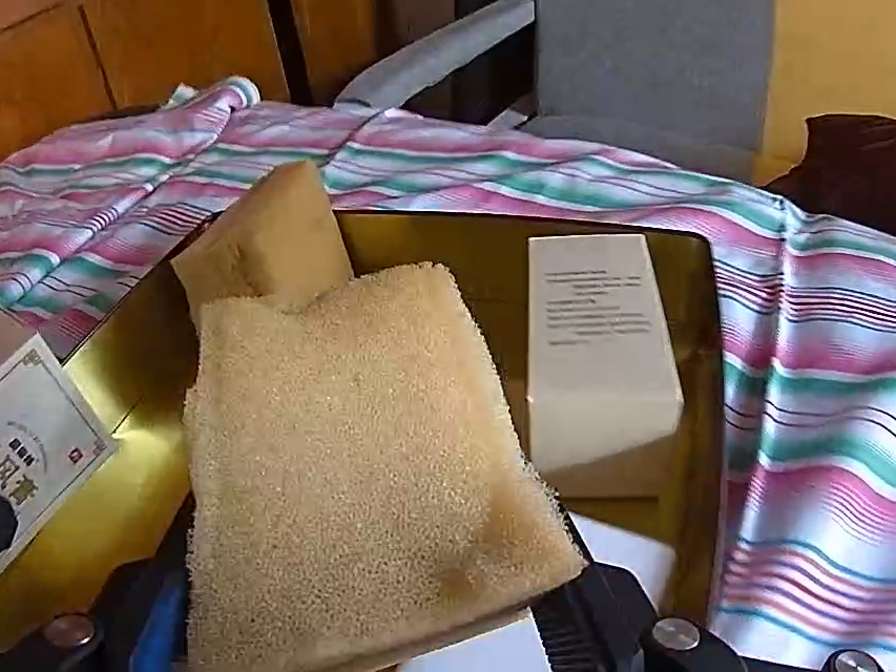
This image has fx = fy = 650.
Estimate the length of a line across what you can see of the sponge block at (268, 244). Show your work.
Real size: about 8.2 cm
Opposite edges: (178, 278), (335, 220)
Size in pixels = sqrt((335 - 178)^2 + (278 - 220)^2) = 167 px
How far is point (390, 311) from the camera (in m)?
0.120
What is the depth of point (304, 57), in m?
1.183
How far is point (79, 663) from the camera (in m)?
0.068
